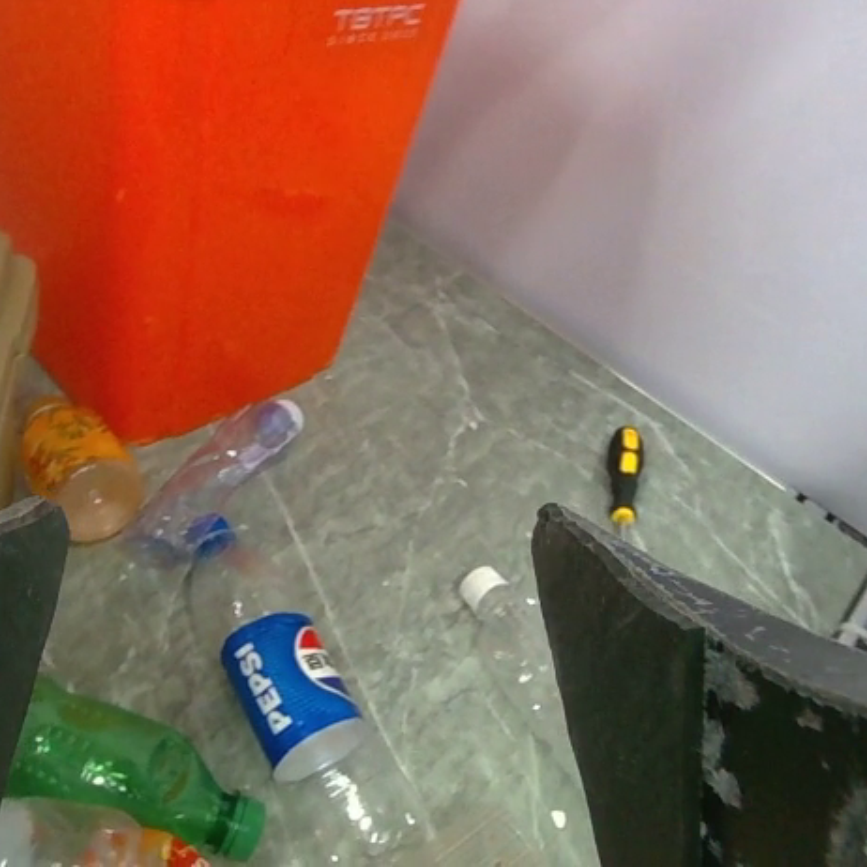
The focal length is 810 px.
Relative to my gripper, is the blue cap @ 207,537 on the left or the right?
left
Which way to the green bottle @ 107,759 from the tool tip, left or right?
left
From the tips of the fingers, how far is it to the Pepsi bottle @ 351,809 in centimetres? Number only.
36.3
camera to the blue cap @ 207,537 distance pls
[centimetres] Number only.
52.1
